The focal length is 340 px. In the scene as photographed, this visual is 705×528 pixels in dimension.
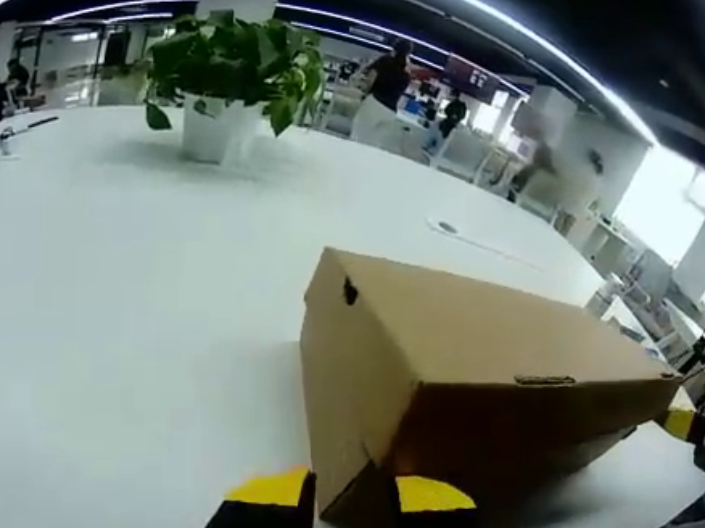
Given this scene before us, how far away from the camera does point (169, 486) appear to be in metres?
0.143

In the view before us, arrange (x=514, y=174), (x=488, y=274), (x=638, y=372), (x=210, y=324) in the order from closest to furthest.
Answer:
(x=638, y=372) < (x=210, y=324) < (x=488, y=274) < (x=514, y=174)

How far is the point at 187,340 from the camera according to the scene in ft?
0.787

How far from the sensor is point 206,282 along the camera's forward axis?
304 mm

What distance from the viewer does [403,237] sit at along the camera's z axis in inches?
21.07

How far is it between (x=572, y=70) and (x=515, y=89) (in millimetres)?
1722

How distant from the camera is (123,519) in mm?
113

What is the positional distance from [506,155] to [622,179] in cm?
228.7

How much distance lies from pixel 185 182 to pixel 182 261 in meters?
0.224

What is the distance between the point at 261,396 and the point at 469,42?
6171 mm

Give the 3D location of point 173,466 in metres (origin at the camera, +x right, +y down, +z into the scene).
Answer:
(-0.109, 0.116, 0.155)

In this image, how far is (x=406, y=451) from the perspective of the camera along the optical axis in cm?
10.2

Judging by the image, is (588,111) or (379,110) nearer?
(379,110)

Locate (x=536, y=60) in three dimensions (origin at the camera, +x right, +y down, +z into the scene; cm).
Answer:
(275.6, -325.9, 396.5)

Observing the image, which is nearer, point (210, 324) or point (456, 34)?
point (210, 324)

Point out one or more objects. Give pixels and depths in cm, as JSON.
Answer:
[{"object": "brown cardboard shoe box", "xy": [465, 380], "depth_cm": 10.0}, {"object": "potted plant", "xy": [232, 66], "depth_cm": 43.9}, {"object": "white round table", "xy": [63, 317], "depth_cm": 20.7}]

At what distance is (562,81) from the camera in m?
4.074

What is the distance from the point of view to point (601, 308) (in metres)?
0.440
